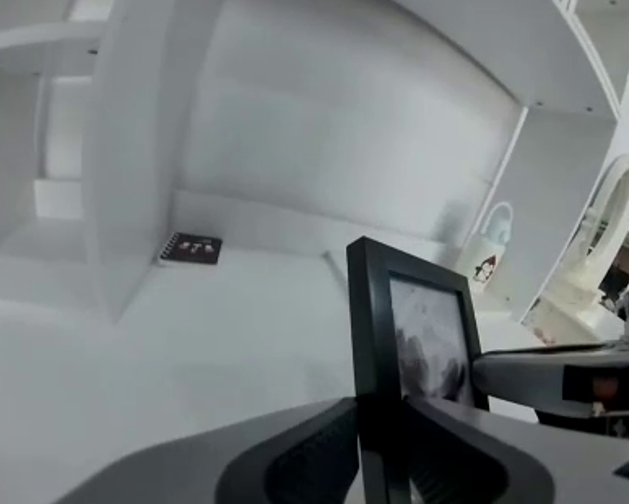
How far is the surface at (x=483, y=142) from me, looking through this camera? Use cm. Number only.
49.0

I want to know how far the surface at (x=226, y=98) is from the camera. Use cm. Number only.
37.9

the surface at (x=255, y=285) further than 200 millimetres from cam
Yes

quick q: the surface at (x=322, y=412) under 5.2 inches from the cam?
Yes

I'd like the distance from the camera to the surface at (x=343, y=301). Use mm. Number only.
358

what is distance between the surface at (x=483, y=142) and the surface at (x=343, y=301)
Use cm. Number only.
52.1

